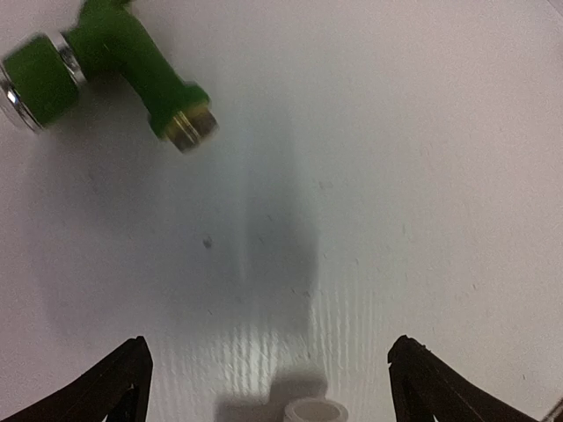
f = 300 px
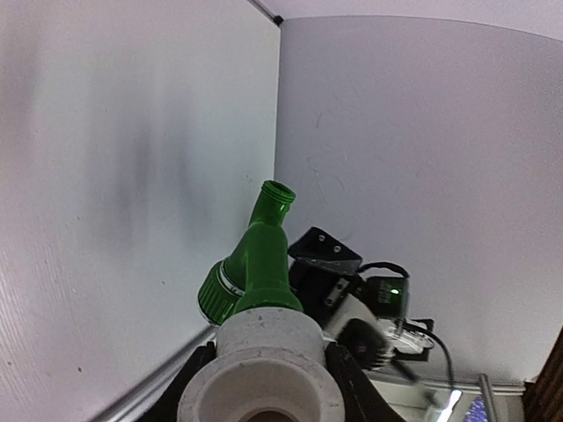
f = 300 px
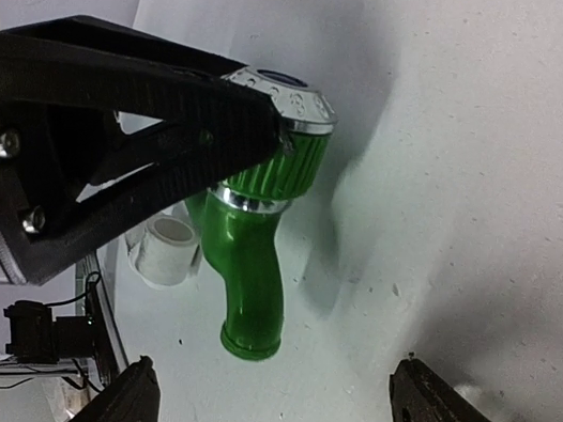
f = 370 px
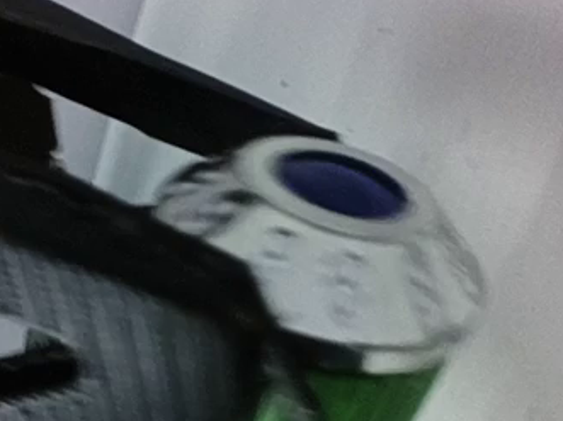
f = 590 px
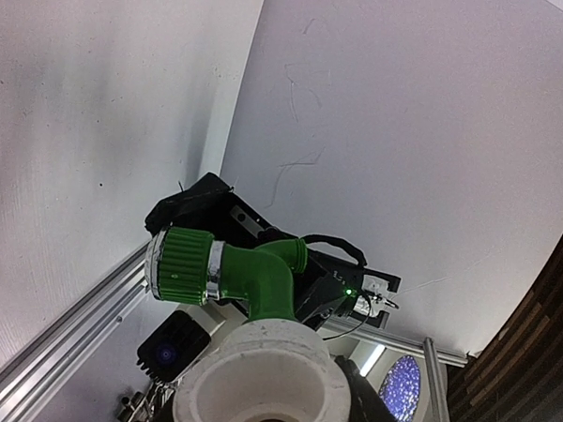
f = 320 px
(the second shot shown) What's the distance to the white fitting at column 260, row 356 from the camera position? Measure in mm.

67 mm

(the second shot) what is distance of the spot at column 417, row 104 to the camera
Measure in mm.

673 mm

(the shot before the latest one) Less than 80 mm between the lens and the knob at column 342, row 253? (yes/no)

yes

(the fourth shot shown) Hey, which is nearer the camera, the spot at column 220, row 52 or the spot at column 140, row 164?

the spot at column 220, row 52

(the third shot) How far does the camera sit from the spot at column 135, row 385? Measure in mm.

83 mm

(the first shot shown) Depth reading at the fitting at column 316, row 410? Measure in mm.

137 mm

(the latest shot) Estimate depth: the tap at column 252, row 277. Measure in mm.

143 mm

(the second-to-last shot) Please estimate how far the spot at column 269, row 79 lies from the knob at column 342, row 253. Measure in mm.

215 mm

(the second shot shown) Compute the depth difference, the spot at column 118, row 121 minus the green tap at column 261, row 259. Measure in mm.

191 mm

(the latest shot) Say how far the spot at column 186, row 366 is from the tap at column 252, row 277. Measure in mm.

110 mm

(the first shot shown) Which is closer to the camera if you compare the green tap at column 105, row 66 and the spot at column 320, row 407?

the green tap at column 105, row 66

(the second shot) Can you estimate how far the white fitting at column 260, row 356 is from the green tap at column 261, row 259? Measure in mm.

72 mm

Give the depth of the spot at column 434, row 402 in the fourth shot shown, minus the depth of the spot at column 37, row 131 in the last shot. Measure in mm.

-84 mm

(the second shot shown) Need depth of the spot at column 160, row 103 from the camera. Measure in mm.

391 mm

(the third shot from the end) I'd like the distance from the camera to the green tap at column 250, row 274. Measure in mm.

114 mm

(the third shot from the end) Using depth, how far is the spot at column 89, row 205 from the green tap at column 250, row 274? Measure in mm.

52 mm

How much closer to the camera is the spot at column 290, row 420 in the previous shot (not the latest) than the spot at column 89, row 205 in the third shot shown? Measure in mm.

39 mm

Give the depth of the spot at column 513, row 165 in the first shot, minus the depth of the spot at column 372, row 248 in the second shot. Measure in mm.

-569 mm

